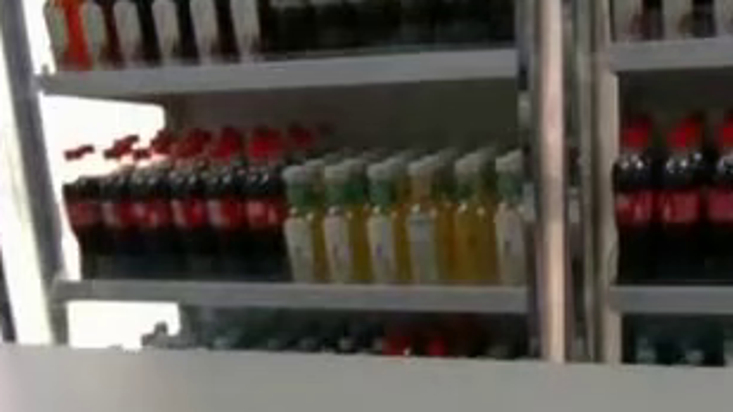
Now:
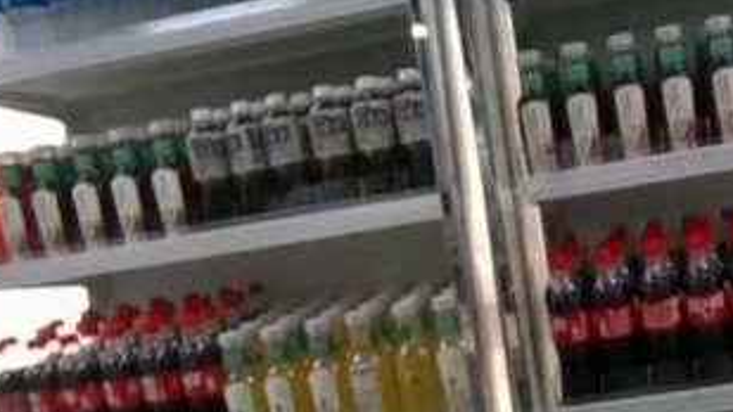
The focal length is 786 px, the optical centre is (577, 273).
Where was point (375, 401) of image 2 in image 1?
[430, 254]
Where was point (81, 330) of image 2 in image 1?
[155, 147]
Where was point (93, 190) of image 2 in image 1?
[173, 6]
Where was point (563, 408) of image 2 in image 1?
[615, 287]
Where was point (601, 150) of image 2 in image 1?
[691, 24]
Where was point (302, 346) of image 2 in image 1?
[363, 191]
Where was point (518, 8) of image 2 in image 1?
out of view
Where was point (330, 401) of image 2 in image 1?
[386, 248]
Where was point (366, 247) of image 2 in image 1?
[437, 99]
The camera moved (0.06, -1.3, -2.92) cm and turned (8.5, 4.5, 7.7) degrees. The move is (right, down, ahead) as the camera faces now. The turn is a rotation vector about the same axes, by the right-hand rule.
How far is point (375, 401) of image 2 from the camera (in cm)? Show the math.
Match in image 1: (430, 254)
Lens distortion: small
With the camera's turn undone = (430, 254) rotated by (-8.5, -4.5, -7.7) degrees = (370, 396)
Shift in x = 370 - 375 = -5 px, too small to triangulate
Depth ≈ 124.6 cm
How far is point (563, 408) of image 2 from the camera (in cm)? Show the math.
Match in image 1: (615, 287)
Lens distortion: small
With the camera's turn undone = (615, 287) rotated by (-8.5, -4.5, -7.7) degrees = (563, 403)
Shift in y = 403 - 408 = -5 px, too small to triangulate
Depth ≈ 119.1 cm
